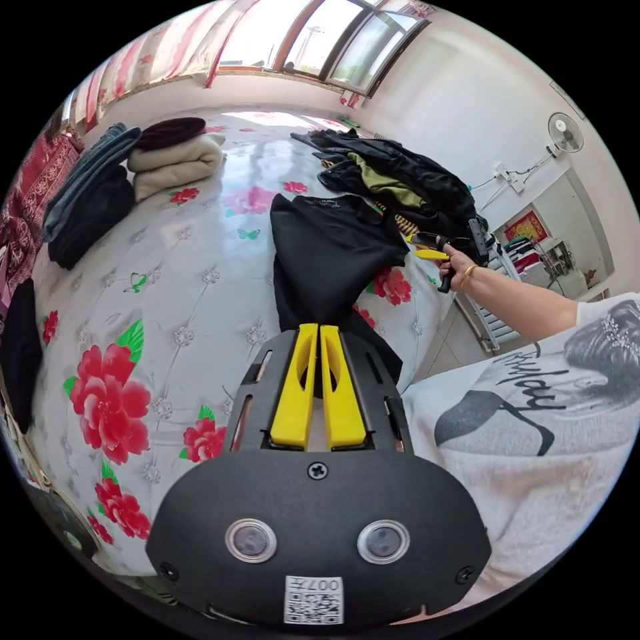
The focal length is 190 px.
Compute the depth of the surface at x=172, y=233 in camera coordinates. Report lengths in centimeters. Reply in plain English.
The surface at x=172, y=233 is at a depth of 26.3 cm.
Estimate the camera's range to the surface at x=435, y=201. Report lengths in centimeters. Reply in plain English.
The picture puts the surface at x=435, y=201 at a depth of 47.3 cm.
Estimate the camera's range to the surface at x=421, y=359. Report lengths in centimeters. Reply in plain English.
The surface at x=421, y=359 lies at roughly 34.7 cm from the camera.
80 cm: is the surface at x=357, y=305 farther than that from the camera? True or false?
false
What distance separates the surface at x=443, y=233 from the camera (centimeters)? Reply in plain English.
In this image, the depth of the surface at x=443, y=233 is roughly 48.6 cm.
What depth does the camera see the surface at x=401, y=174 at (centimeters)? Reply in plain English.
The surface at x=401, y=174 sits 49.0 cm from the camera.
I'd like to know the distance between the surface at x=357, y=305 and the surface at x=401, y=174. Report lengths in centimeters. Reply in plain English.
The direct distance between the surface at x=357, y=305 and the surface at x=401, y=174 works out to 55.0 cm.
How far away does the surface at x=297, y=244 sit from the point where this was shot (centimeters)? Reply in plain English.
Measured from the camera, the surface at x=297, y=244 is 32.2 cm away.
